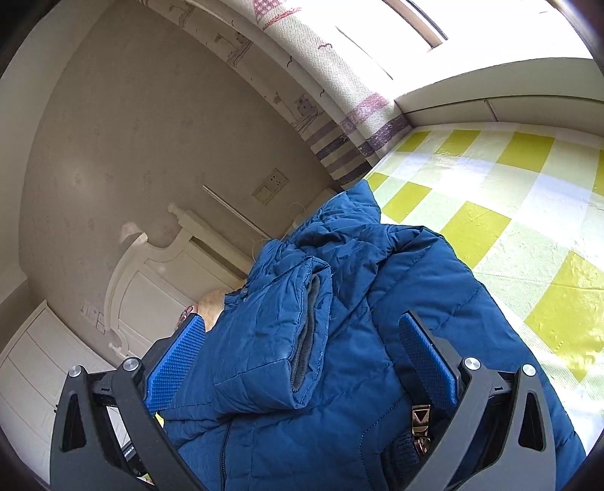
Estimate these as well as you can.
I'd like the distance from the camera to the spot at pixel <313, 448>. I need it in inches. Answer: About 4.2 in.
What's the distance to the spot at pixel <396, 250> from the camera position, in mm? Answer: About 167 mm.
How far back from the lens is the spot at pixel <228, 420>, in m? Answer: About 0.187 m.
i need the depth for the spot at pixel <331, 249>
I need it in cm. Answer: About 23.4 cm.
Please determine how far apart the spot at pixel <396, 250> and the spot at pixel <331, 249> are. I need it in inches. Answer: About 3.1 in.
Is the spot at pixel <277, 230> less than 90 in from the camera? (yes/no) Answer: Yes.
